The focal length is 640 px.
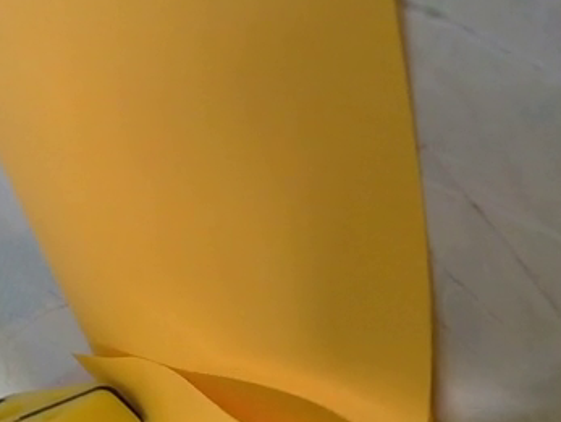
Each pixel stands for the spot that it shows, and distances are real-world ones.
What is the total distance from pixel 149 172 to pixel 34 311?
8.5cm

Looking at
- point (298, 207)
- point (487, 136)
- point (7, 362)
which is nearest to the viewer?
point (487, 136)

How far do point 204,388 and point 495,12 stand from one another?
0.296 ft

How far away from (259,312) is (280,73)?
1.55 inches

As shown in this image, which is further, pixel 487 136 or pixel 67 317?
pixel 67 317

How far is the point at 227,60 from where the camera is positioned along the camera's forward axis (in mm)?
82

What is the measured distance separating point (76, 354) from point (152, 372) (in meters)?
0.034

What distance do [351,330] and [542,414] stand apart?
1.06 inches

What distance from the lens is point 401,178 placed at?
0.236 feet

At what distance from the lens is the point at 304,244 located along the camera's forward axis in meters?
0.087

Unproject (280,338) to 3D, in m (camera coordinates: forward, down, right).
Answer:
(0.098, 0.020, 0.000)

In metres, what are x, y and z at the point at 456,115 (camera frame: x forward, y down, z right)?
(0.065, -0.009, 0.018)

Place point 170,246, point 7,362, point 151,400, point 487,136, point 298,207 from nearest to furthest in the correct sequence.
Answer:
1. point 487,136
2. point 298,207
3. point 170,246
4. point 151,400
5. point 7,362

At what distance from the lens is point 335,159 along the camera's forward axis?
77 mm

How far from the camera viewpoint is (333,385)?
0.310 ft

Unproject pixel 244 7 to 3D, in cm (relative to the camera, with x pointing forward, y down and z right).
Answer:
(7.7, -2.3, -0.4)

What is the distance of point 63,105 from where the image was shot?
113 mm

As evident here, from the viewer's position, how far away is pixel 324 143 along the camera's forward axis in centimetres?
7.7

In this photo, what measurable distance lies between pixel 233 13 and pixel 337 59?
15mm

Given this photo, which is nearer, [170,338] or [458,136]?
[458,136]

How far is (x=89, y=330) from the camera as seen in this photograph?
14.8cm

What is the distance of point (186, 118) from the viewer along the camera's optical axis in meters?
0.092

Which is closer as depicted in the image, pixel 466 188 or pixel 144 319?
pixel 466 188
